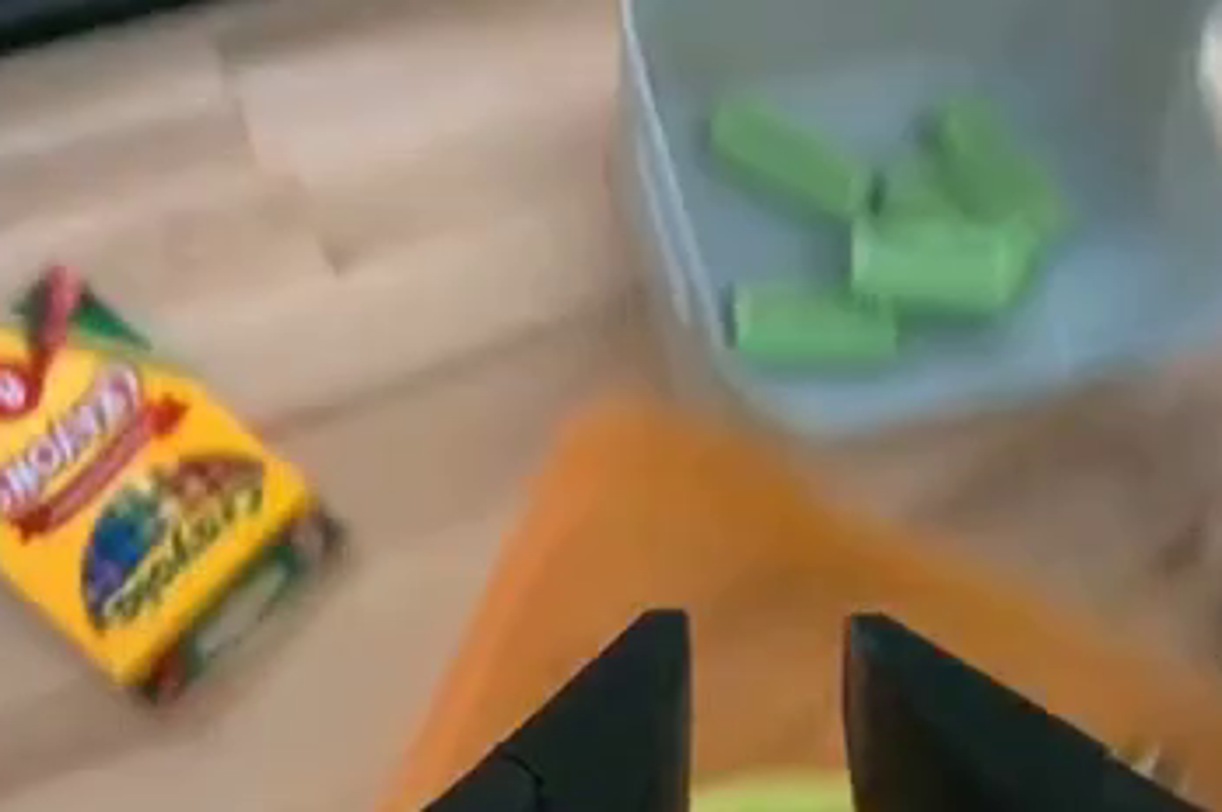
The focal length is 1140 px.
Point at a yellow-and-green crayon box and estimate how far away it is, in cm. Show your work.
Position in the image: (68, 449)
Endpoints: (12, 587), (199, 384)
Span in pixels = sqrt((199 - 12)^2 + (587 - 384)^2) = 276 px
Physical span: about 7.2 cm
Depth = focal length * physical span / span in pixels = 1140 * 7.2 / 276 = 29.7 cm
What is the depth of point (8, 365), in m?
0.308
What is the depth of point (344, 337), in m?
0.341
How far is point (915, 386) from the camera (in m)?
0.378
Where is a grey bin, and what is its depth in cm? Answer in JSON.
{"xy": [1055, 8], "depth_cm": 38.6}
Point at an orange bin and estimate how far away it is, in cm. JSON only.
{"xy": [674, 519], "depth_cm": 35.8}
